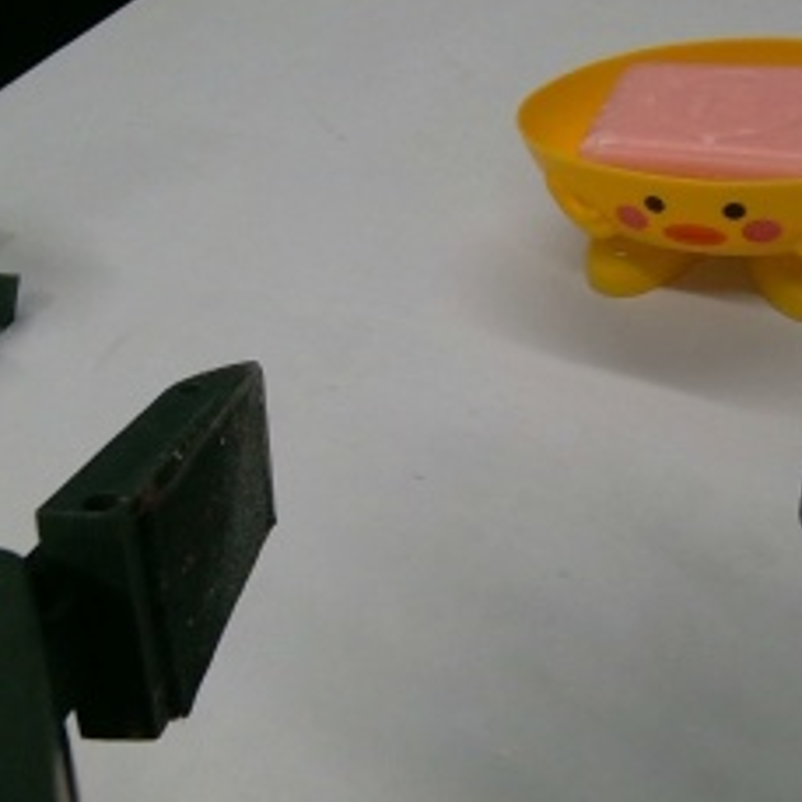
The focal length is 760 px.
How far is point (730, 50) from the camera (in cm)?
23.9
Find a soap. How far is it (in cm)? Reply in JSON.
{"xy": [733, 117], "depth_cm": 21.2}
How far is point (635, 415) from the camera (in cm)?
22.2
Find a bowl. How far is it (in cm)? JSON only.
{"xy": [758, 187], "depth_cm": 18.9}
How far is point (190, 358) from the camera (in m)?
0.288
